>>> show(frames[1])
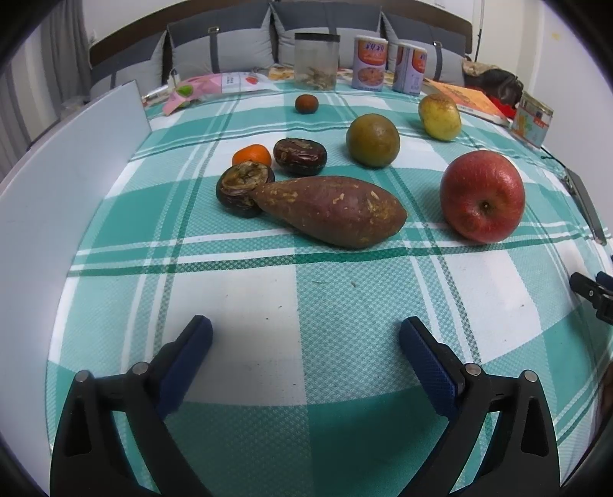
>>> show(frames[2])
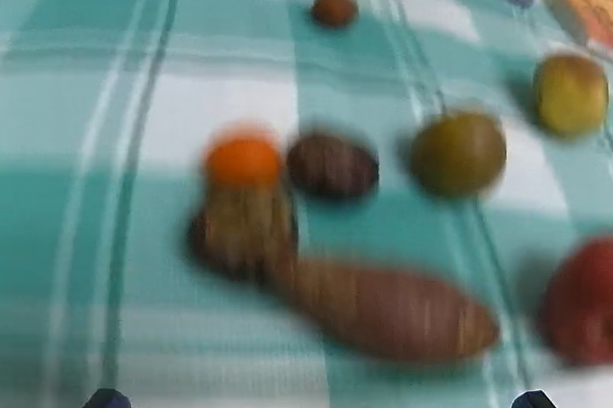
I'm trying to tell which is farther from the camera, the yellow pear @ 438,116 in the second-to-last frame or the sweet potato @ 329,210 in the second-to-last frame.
That's the yellow pear.
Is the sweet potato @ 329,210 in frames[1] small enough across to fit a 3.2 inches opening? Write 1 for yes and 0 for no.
1
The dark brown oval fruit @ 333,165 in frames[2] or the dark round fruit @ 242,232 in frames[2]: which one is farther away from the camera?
I'd go with the dark brown oval fruit.
